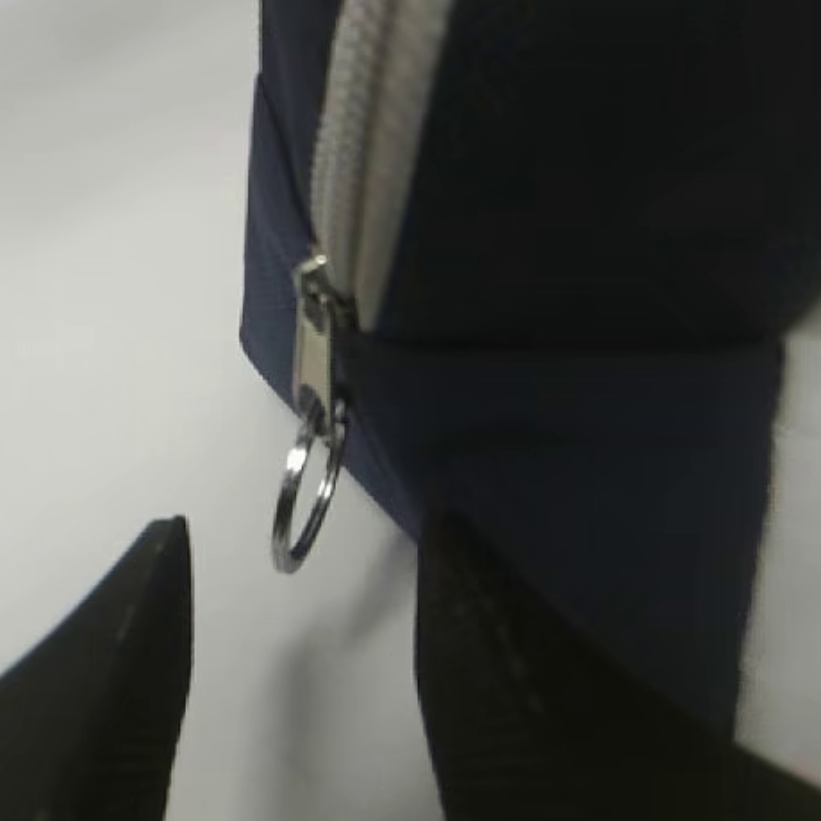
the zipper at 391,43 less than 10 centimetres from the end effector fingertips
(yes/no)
Yes
